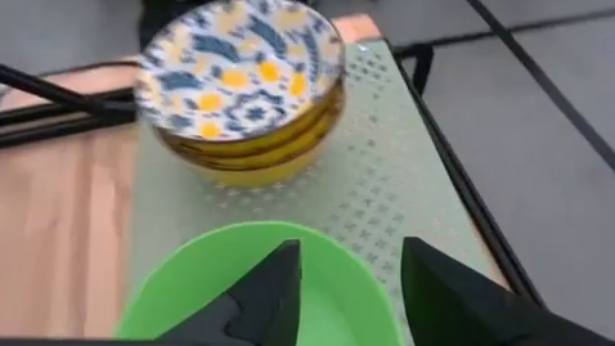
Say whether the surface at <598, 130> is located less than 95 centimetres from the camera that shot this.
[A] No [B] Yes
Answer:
[A]
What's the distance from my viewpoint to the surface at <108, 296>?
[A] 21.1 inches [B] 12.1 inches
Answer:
[A]
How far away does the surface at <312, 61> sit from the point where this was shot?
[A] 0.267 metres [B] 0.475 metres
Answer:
[A]
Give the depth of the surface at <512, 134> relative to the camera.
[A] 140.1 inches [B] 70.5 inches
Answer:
[B]
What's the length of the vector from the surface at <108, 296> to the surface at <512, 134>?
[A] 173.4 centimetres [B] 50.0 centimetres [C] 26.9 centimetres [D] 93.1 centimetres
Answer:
[A]
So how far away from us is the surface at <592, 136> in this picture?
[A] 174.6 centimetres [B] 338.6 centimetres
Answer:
[A]
